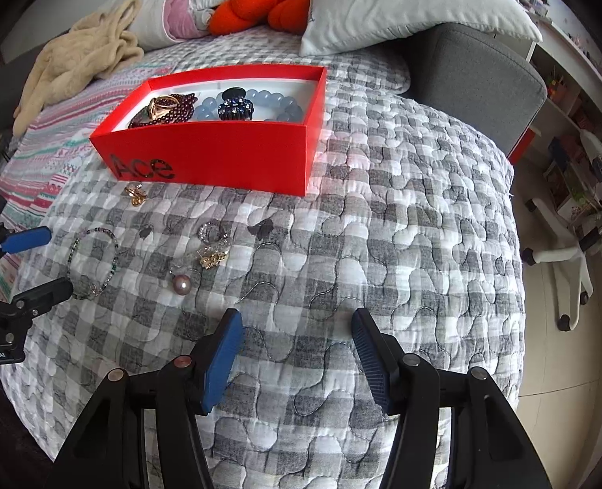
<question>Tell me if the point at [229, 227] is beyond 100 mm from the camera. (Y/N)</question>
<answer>Y</answer>
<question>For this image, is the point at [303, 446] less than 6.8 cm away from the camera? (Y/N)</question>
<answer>N</answer>
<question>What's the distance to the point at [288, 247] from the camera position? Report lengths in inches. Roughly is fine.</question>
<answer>Approx. 6 in</answer>
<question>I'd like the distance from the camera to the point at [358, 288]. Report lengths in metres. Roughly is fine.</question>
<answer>Approx. 0.13 m</answer>
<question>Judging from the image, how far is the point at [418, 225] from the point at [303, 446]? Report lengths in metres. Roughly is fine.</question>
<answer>Approx. 0.15 m</answer>
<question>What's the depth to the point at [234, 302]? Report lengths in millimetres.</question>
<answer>Approx. 125 mm</answer>
